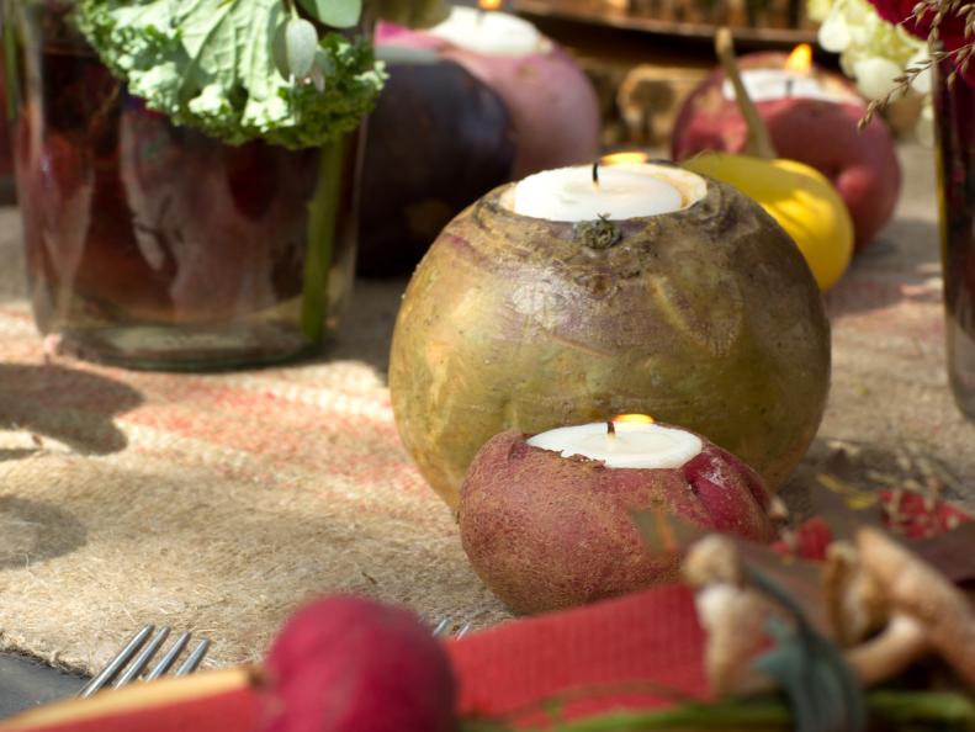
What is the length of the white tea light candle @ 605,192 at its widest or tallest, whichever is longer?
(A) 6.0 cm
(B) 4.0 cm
(B)
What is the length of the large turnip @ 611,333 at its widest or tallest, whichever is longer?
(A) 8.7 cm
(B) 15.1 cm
(A)
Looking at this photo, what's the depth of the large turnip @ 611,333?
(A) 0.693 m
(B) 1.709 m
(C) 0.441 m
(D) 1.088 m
(C)
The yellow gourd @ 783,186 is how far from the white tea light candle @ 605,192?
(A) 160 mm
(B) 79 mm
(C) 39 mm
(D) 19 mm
(A)
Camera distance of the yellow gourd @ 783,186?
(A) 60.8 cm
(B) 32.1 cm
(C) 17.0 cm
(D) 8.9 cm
(A)
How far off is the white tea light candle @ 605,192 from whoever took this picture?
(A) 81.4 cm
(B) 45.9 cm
(B)
